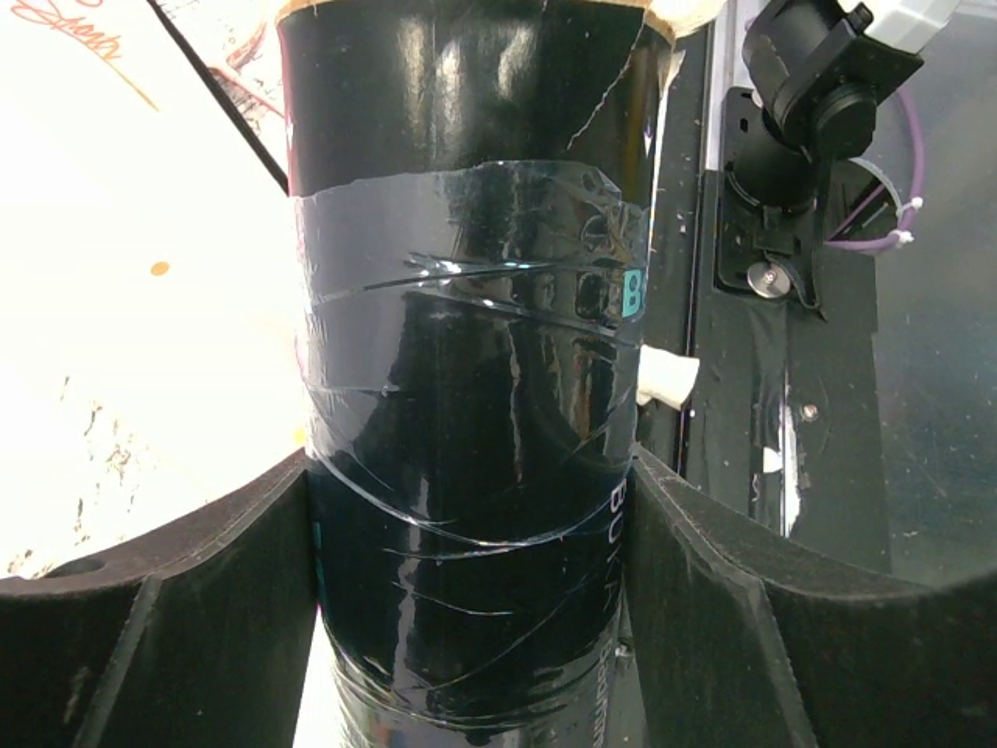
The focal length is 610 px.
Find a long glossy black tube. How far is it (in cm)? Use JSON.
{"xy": [472, 144], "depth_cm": 8.3}
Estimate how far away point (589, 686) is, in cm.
12.6
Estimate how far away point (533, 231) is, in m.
0.087
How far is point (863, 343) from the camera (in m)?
0.412
